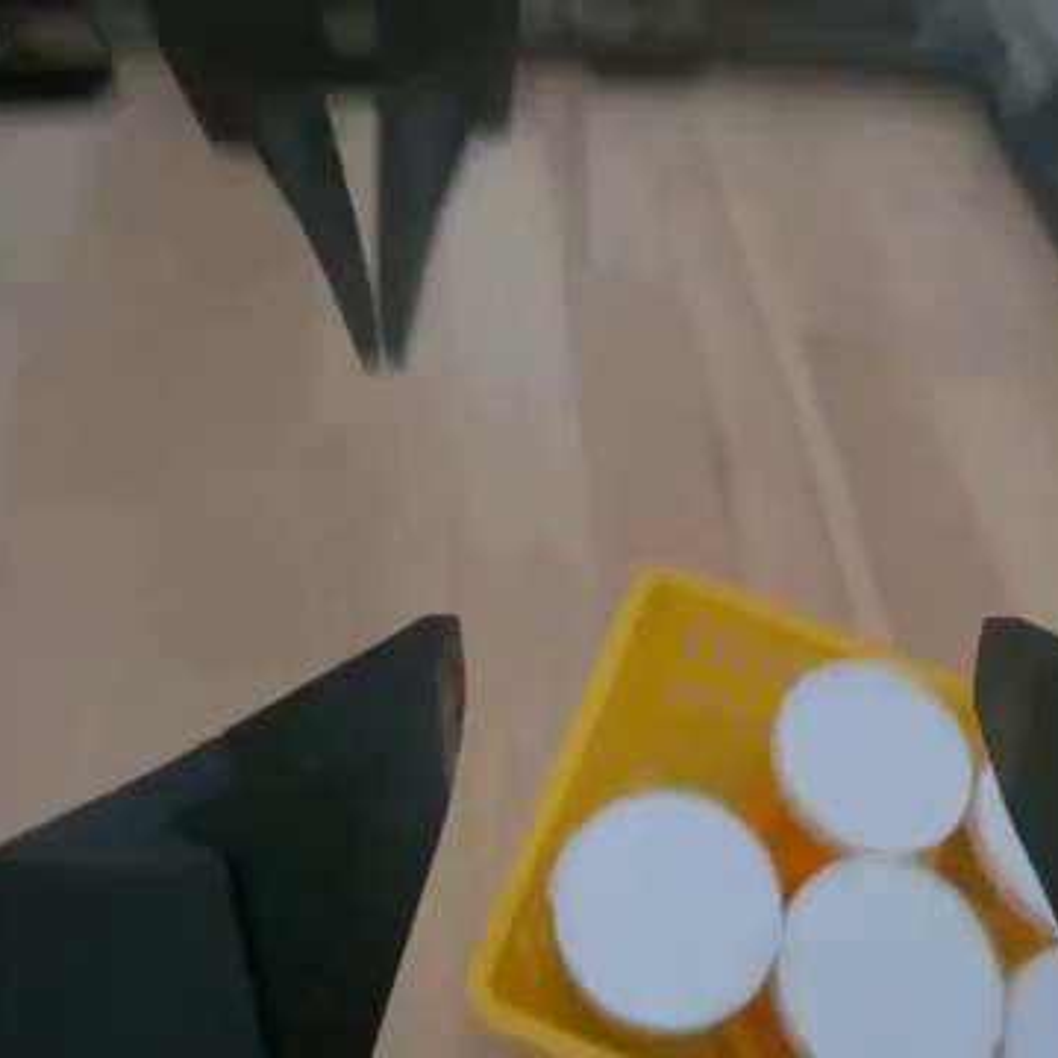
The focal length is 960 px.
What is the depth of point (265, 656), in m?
0.275
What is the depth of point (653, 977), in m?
0.178
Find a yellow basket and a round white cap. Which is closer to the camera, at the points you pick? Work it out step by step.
Yellow basket: pixel (703, 656), depth ≈ 25.4 cm
Round white cap: pixel (874, 765), depth ≈ 21.0 cm
Compare the depths: 21.0 < 25.4
Closer: round white cap
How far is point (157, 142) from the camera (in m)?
0.400
